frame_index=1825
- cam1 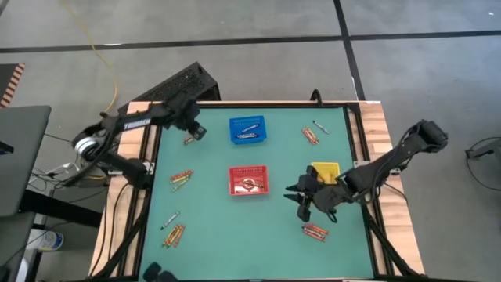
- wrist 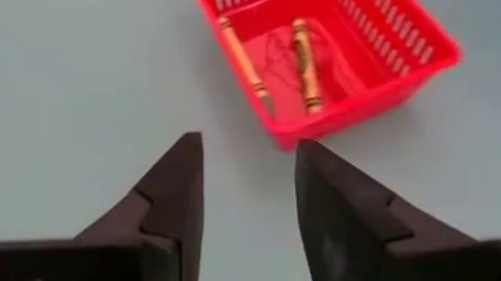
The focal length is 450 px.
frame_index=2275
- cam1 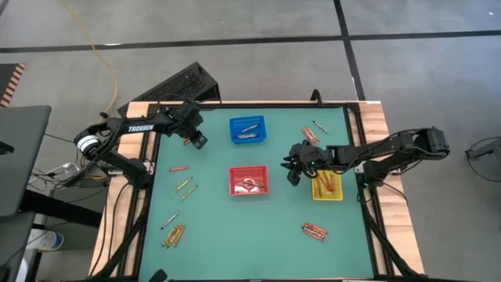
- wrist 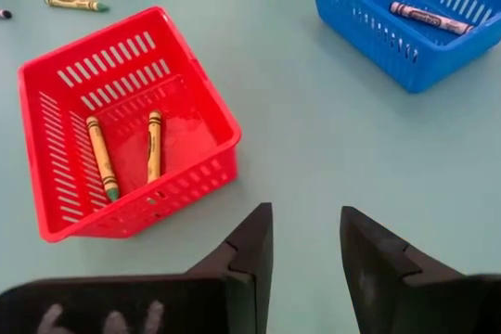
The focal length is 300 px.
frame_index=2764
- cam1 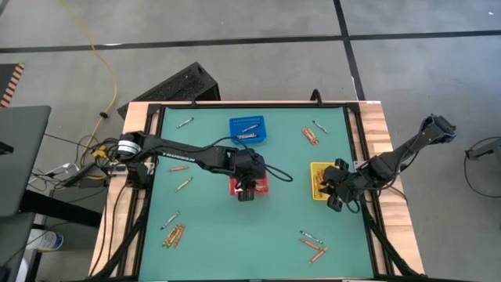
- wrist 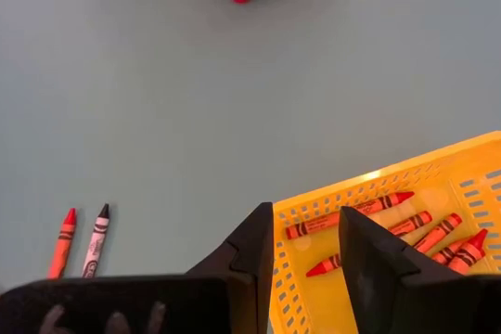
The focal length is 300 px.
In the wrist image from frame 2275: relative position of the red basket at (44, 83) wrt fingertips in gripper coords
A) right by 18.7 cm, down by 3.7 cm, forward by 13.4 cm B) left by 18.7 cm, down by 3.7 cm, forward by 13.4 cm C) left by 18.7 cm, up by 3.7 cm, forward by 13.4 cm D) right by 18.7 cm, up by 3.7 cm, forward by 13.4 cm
C
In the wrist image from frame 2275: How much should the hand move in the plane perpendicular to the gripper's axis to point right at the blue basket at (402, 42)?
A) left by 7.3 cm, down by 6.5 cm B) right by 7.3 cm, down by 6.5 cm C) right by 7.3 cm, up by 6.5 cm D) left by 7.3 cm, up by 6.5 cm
C
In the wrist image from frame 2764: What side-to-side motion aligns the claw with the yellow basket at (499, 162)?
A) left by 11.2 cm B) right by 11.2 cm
B
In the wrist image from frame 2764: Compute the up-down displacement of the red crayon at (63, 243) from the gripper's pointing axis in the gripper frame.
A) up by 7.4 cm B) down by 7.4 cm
B
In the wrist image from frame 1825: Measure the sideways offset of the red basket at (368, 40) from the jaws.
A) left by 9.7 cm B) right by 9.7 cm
B
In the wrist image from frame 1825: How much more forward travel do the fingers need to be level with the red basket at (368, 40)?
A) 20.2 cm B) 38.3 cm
A
